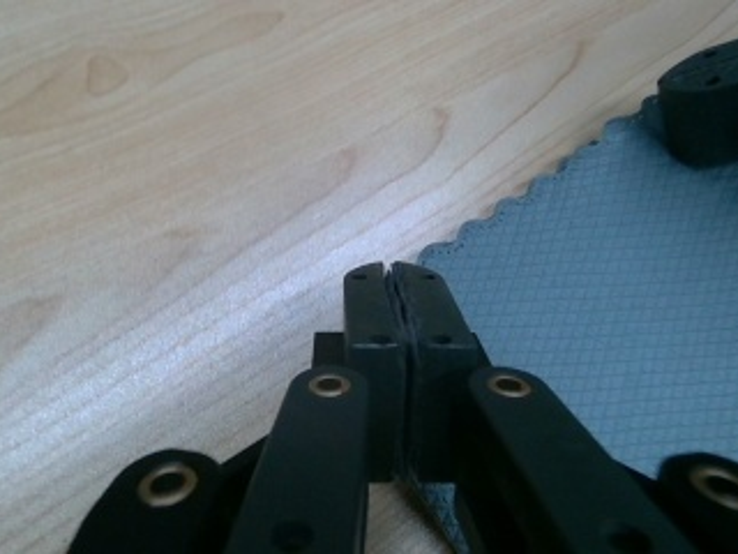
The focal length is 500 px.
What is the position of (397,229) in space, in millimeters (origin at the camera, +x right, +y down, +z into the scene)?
(7, -12, 132)

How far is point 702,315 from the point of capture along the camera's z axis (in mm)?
116

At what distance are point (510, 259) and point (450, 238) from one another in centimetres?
1.7

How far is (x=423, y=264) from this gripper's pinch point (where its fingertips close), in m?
0.014

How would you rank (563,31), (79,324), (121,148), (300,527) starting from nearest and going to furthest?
1. (300,527)
2. (79,324)
3. (121,148)
4. (563,31)

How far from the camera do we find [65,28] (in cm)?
14.2

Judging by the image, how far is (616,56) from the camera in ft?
0.580

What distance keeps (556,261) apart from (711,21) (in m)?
0.147

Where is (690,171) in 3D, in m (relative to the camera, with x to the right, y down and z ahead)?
(0.087, -0.029, 0.141)

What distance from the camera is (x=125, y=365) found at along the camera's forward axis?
4.14 inches

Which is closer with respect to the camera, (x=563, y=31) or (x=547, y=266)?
(x=547, y=266)

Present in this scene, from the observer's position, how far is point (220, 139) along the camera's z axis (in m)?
0.135

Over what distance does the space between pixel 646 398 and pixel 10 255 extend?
0.466 ft

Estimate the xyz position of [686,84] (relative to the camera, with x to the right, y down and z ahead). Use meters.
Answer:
(0.085, -0.052, 0.139)

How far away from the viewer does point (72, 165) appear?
12.4 centimetres

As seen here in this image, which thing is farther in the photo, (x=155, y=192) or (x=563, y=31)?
(x=563, y=31)

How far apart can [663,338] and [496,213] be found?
0.150 feet

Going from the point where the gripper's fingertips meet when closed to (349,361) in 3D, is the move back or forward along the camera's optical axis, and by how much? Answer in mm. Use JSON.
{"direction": "back", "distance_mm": 38}

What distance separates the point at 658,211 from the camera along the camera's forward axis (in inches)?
5.23

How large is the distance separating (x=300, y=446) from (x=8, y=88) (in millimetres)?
136

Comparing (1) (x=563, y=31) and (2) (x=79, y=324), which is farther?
(1) (x=563, y=31)

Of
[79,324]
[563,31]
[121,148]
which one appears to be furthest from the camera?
[563,31]

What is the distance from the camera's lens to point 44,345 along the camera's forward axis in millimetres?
104

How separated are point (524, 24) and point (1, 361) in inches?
7.30

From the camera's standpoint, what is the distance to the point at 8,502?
0.298 feet

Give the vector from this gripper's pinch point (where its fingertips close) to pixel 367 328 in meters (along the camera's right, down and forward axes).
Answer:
(-0.003, 0.001, -0.034)

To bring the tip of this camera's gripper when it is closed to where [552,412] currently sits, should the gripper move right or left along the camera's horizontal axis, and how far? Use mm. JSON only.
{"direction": "right", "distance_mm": 20}
